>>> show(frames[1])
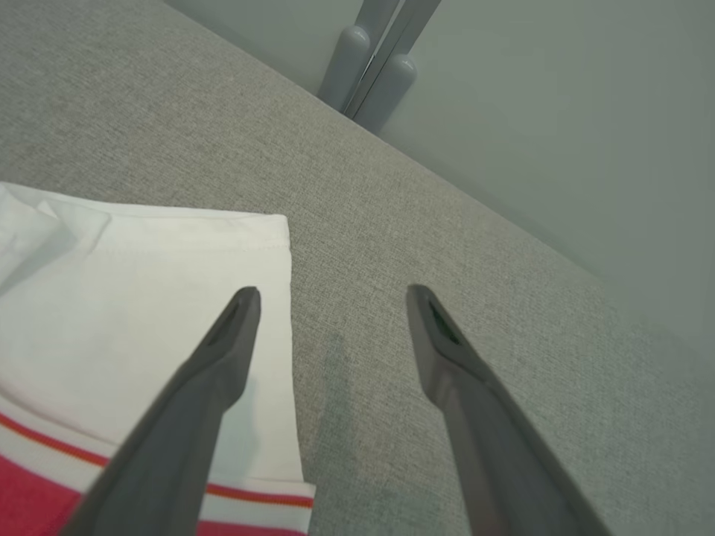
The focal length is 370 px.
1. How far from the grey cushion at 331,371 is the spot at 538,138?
around 0.463 metres
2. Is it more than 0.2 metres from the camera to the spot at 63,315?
nope
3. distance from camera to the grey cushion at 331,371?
around 0.173 metres
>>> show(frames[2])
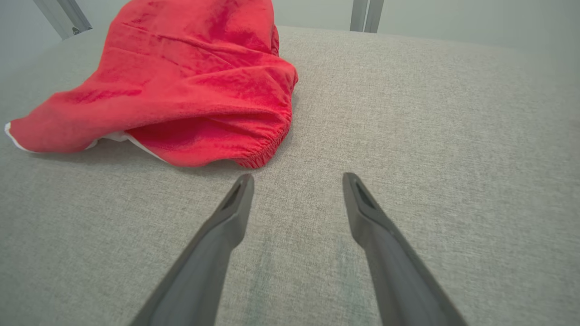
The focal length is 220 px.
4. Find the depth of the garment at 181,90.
around 0.162 metres
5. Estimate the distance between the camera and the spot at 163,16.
around 0.175 metres
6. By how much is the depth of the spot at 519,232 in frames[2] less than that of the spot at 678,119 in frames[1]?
0.281 metres
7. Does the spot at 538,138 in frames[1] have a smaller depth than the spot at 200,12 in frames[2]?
nope
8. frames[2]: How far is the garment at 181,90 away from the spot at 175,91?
around 0.005 metres
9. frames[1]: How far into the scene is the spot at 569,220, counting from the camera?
around 0.591 metres
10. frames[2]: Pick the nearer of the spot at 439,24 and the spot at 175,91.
the spot at 175,91
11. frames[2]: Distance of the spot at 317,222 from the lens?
around 0.154 metres
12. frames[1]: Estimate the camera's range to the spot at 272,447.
around 0.151 metres
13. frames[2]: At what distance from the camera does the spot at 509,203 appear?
around 0.152 metres
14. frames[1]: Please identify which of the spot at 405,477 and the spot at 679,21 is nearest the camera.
the spot at 405,477
